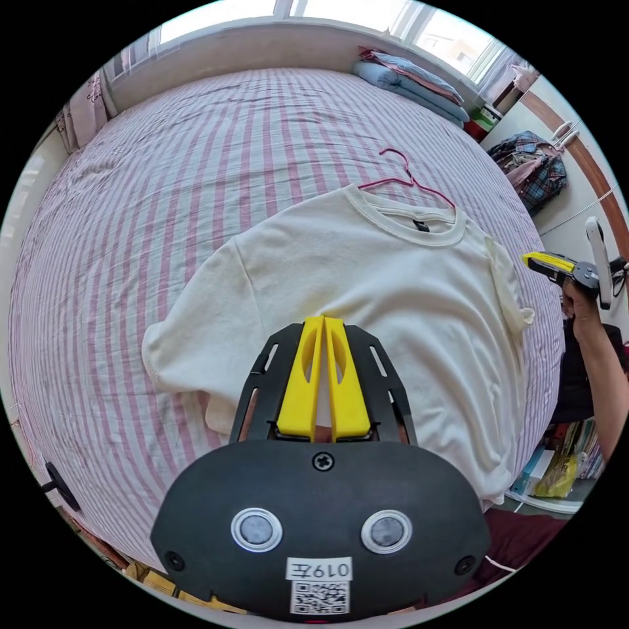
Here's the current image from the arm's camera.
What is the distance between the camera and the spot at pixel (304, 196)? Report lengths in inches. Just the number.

7.2

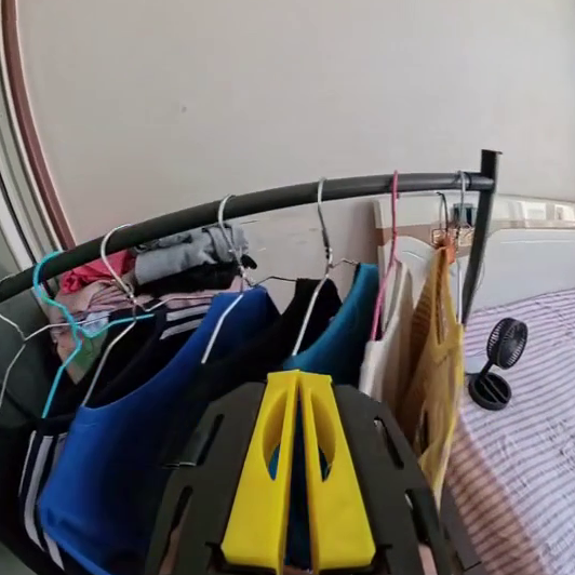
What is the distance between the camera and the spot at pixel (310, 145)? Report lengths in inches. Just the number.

35.8

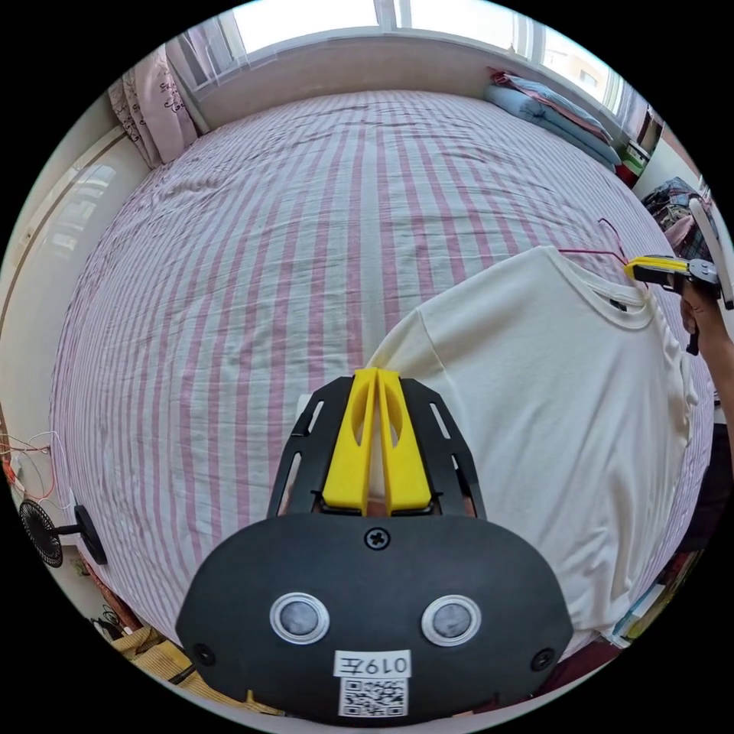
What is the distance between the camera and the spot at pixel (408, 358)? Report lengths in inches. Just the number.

5.7

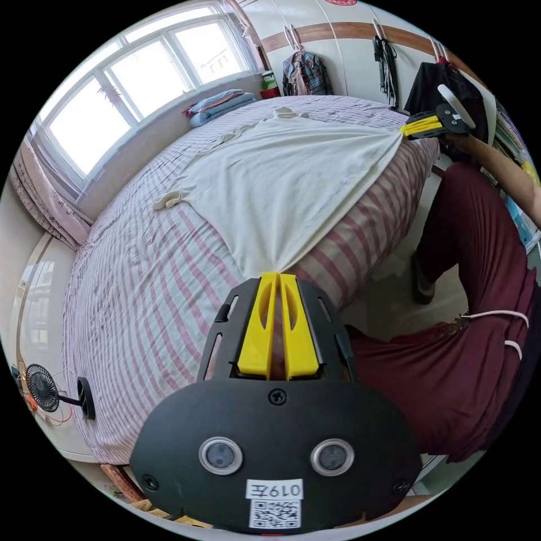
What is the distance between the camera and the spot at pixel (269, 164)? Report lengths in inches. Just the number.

10.5

